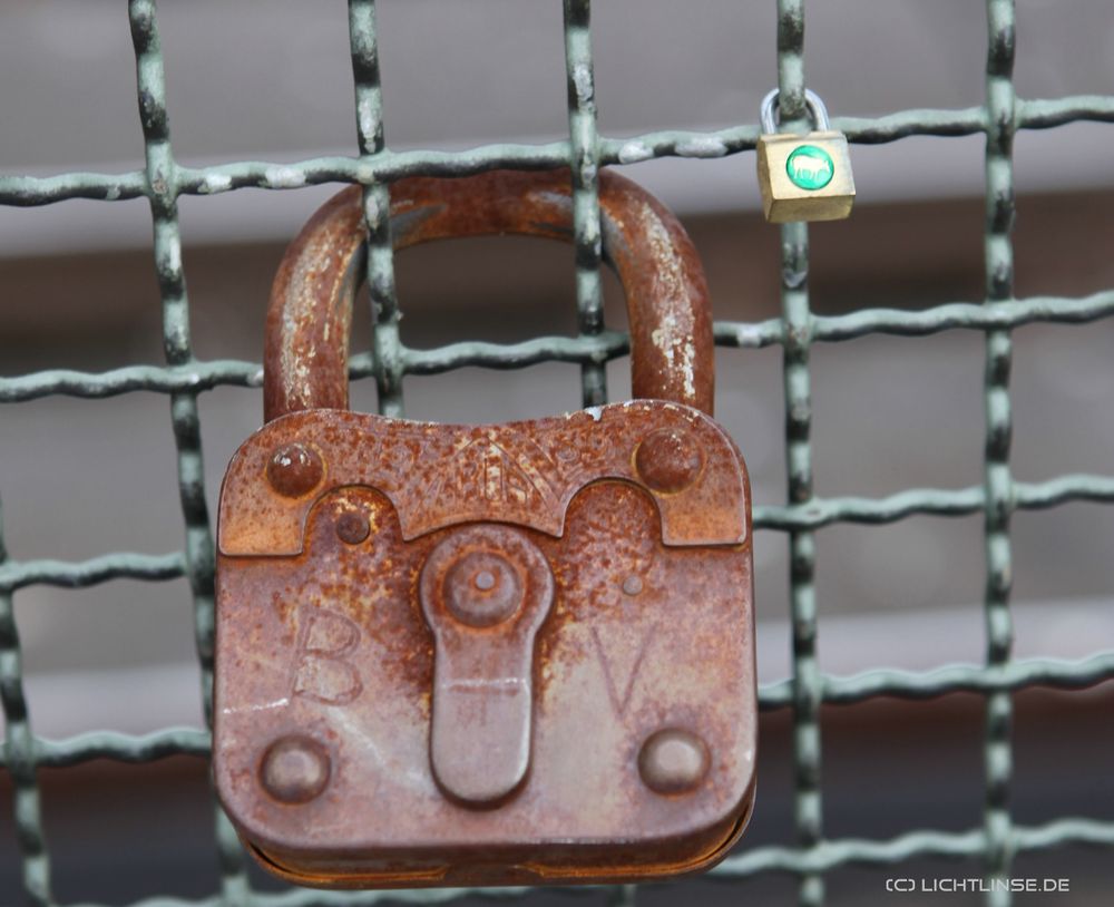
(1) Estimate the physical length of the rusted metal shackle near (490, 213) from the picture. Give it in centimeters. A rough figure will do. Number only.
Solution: 9
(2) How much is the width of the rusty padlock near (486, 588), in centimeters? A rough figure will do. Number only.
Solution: 11
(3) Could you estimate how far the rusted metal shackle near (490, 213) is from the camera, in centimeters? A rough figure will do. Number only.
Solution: 44
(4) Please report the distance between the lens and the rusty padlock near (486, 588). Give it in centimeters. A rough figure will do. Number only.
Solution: 41
